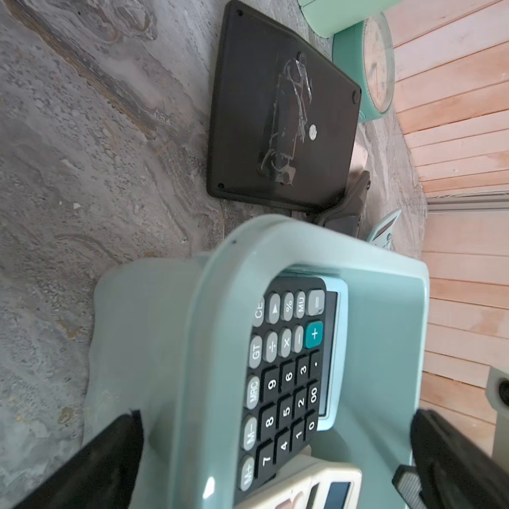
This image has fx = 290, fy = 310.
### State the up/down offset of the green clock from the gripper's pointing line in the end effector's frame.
148 millimeters up

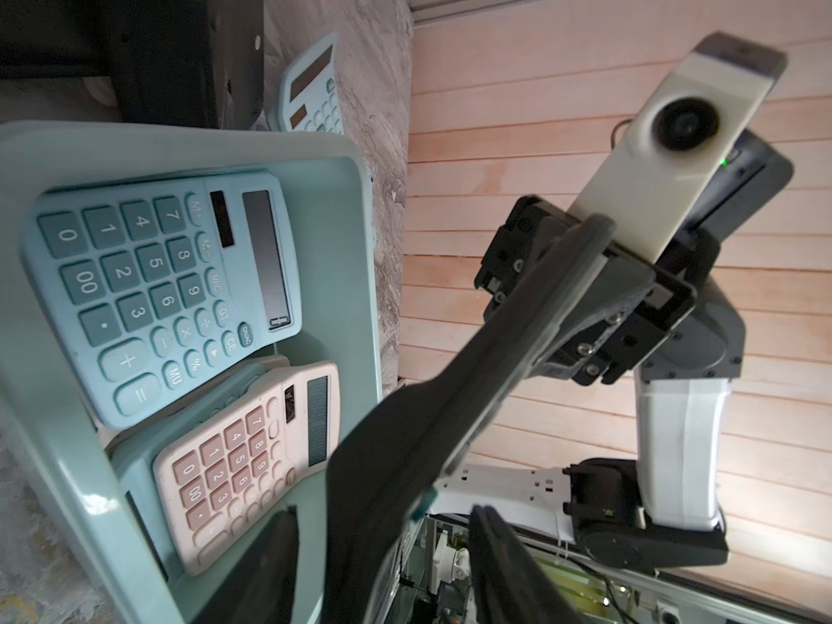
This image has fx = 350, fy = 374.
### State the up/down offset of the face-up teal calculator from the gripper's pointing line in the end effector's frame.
25 millimeters up

